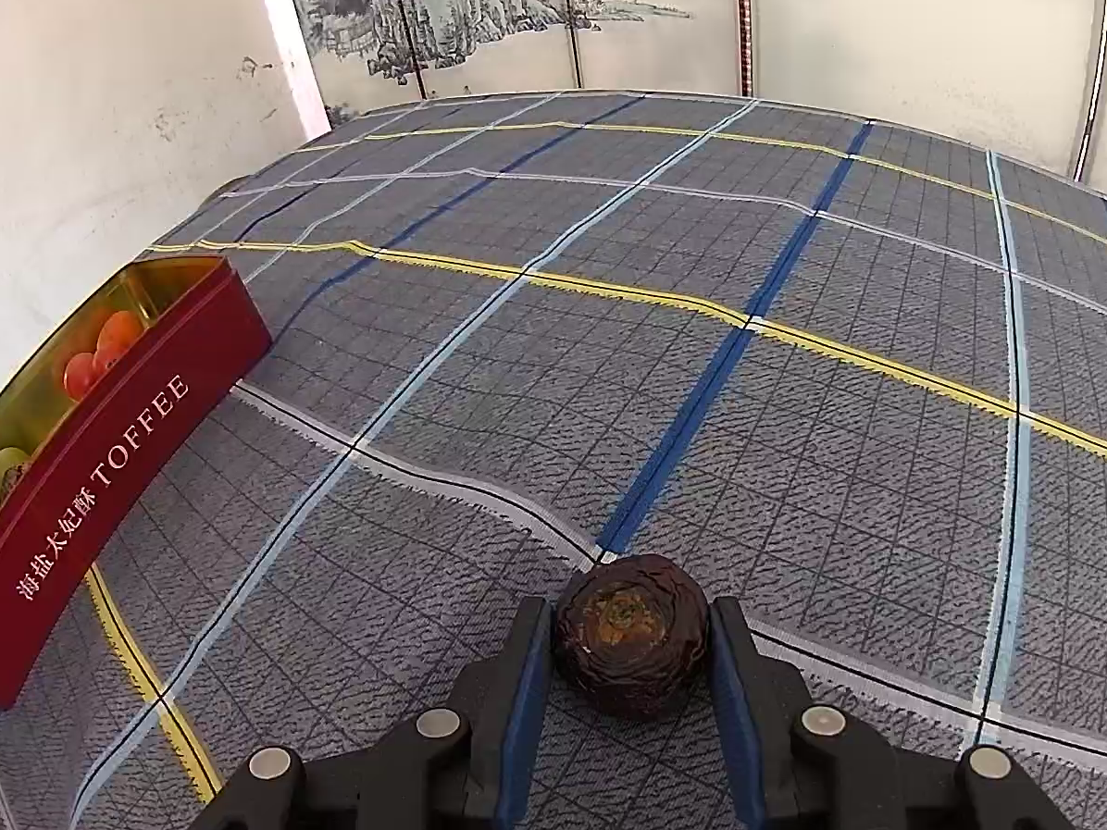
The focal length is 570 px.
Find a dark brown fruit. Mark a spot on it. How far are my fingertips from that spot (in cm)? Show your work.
Where the fingertips would meet: at (632, 628), depth: about 12.9 cm
Dark brown fruit: at (628, 619), depth: about 10.9 cm
Forward = object depth - fingertip depth = 10.9 - 12.9 = -2.0 cm
Right of the fingertips: about -0.1 cm
Down from the fingertips: about -0.7 cm
Straight-line distance = sqrt(forward^2 + right^2 + down^2) = sqrt((-2.0)^2 + (-0.1)^2 + (-0.7)^2) = 2.1 cm
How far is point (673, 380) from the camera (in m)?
0.18
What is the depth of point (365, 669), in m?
0.13
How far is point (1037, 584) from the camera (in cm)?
12.3
